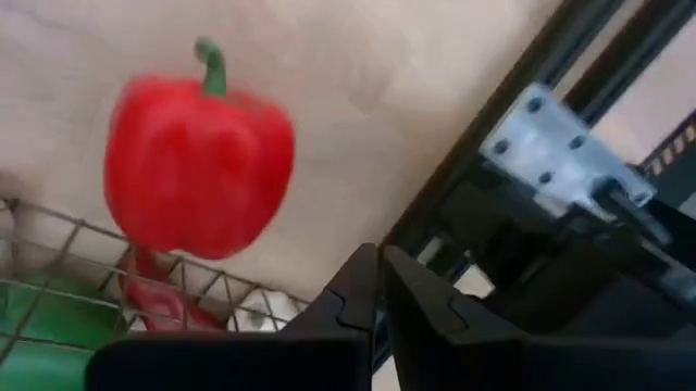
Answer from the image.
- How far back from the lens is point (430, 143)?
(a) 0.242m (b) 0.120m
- a
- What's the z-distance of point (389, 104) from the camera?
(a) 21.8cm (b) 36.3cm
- a
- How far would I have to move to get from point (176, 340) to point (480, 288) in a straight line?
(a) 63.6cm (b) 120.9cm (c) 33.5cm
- c
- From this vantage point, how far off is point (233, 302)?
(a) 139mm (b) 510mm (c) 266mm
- c
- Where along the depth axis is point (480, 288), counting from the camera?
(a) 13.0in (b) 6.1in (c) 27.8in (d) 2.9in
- a
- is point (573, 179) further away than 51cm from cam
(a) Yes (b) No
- b
